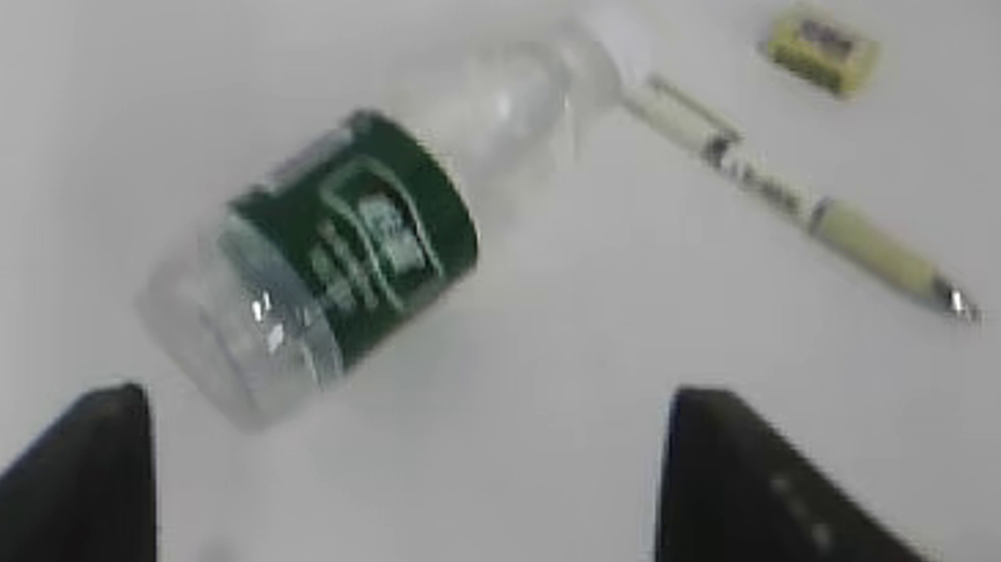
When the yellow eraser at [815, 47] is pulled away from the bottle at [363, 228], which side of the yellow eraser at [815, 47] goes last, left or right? left
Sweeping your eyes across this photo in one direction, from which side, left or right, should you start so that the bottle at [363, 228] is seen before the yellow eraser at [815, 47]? left
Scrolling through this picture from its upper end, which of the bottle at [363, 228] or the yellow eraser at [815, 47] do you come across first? the yellow eraser
